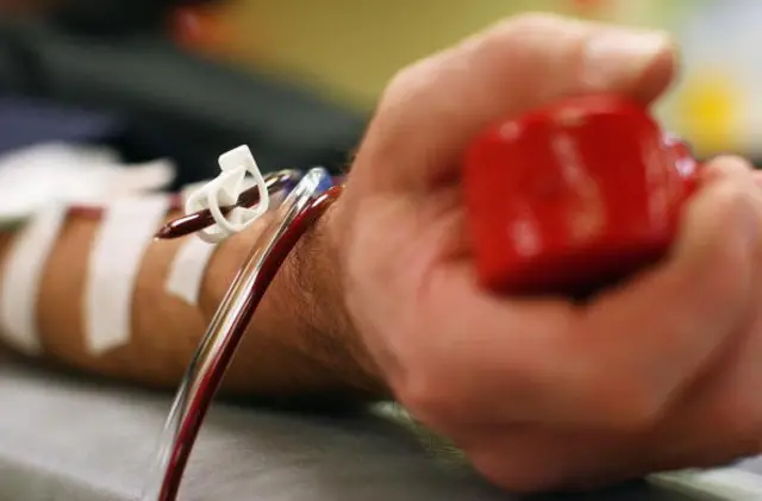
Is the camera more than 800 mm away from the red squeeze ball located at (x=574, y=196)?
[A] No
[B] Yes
A
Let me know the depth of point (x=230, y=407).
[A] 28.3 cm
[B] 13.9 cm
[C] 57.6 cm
C
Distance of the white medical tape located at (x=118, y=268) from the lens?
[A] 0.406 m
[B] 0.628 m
B
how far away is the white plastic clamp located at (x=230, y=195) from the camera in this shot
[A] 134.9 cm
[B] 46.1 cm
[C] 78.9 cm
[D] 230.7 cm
B
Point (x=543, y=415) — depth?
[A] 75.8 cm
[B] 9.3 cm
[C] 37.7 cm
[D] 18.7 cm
C
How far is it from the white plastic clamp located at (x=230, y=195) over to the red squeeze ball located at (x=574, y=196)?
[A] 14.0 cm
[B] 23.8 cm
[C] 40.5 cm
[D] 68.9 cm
A
